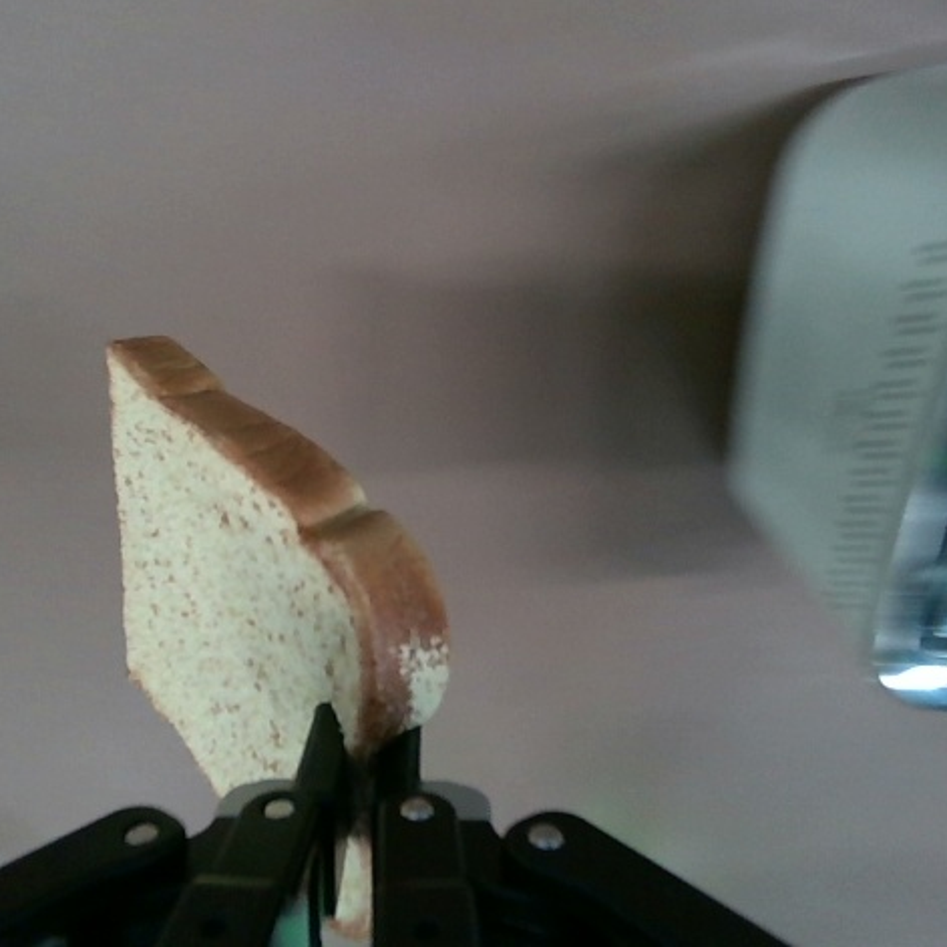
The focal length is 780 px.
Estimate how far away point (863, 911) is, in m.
0.747
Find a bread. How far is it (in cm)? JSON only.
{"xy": [228, 565], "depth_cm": 16.0}
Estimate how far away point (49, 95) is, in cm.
35.4
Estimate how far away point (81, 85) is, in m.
0.353
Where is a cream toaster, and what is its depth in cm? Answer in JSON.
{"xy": [901, 443], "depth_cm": 29.6}
